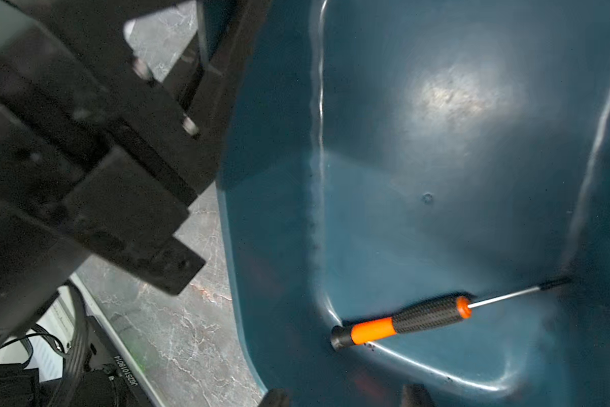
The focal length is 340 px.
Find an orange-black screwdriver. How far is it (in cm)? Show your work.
Location: (406, 317)
Opposite edges: (330, 339), (563, 281)
Size in the image = sqrt((563 - 330)**2 + (339 - 281)**2) = 240 px
Real size ~ 13.7 cm
Distance = focal length * real size / size in the image = 340 * 13.7 / 240 = 19.4 cm
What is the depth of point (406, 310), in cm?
20.5
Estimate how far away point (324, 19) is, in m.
0.18
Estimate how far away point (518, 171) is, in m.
0.16
